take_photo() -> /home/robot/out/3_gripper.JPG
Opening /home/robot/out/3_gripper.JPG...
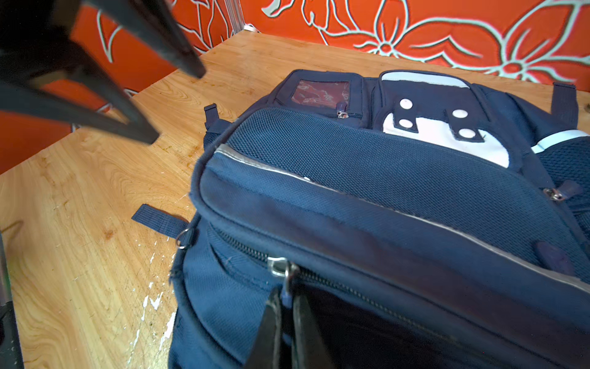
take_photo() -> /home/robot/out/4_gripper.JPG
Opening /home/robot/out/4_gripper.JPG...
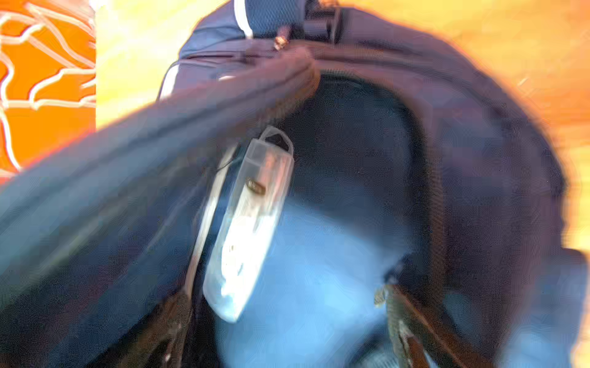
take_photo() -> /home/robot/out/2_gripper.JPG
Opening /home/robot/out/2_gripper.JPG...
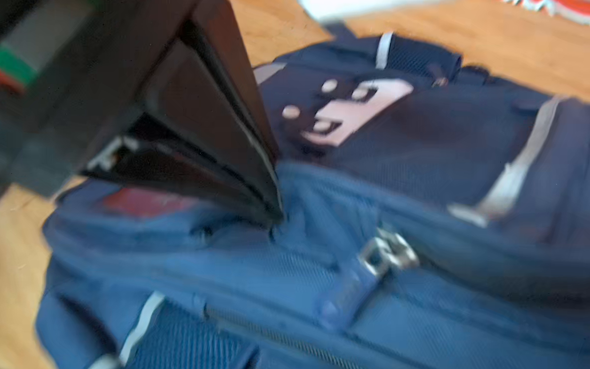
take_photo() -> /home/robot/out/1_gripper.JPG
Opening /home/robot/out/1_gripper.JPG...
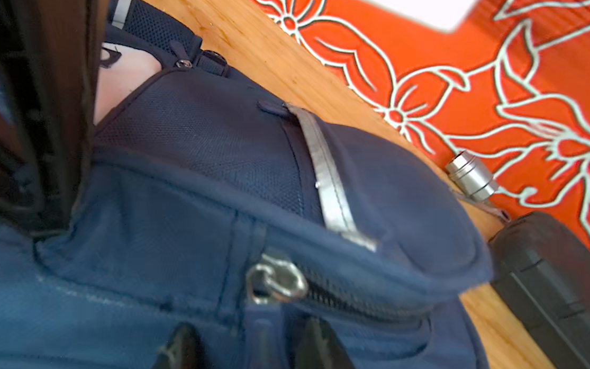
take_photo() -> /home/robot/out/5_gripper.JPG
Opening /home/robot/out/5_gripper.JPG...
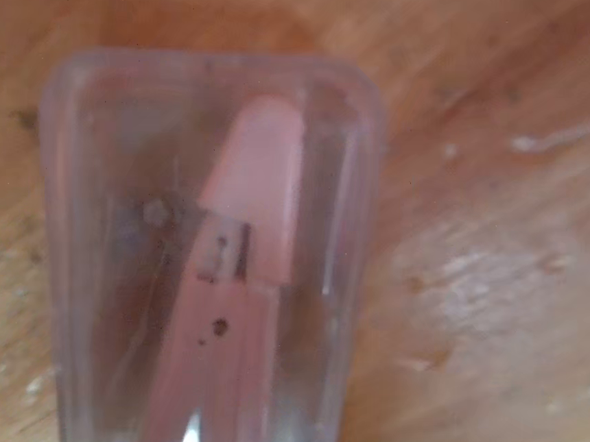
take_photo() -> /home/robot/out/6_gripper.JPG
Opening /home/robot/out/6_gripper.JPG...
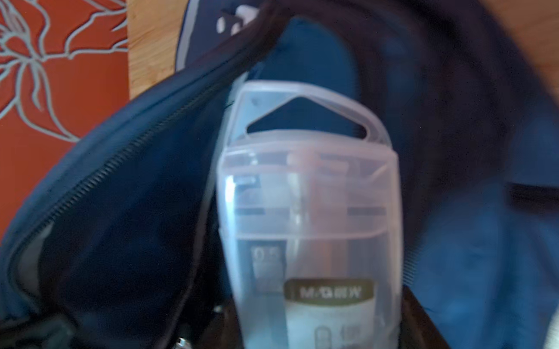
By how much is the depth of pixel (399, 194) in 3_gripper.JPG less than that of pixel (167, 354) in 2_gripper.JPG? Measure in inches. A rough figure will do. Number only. 2
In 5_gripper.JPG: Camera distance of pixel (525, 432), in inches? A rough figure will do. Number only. 4
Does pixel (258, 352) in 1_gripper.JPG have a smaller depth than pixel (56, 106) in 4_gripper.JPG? yes
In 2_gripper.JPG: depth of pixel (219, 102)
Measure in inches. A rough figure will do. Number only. 4
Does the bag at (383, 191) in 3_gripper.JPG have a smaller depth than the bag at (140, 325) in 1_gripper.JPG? no
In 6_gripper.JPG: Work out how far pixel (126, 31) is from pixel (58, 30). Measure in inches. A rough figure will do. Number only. 5
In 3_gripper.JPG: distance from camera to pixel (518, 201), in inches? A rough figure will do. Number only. 5
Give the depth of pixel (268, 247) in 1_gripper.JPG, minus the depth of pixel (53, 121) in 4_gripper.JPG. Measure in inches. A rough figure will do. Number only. -14
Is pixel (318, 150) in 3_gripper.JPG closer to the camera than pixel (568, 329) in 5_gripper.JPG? no
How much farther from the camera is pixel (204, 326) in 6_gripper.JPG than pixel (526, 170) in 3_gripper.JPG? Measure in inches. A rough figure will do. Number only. 4
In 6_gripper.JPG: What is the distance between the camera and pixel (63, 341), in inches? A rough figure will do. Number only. 7
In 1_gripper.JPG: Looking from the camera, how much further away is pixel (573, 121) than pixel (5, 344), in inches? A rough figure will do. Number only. 17
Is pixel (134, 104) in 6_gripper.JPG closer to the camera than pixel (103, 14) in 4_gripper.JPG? yes
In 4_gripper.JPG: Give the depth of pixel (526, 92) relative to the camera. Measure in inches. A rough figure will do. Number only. 6
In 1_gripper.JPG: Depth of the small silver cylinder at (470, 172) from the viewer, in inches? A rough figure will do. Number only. 21
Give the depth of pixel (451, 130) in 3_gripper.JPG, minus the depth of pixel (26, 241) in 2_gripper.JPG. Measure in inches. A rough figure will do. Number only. -6
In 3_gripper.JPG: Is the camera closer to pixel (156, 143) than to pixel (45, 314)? no
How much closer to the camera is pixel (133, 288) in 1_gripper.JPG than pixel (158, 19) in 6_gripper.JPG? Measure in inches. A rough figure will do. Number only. 17
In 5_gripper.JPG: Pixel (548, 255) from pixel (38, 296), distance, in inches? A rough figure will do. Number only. 4
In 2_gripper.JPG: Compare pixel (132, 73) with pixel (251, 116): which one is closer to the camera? pixel (132, 73)
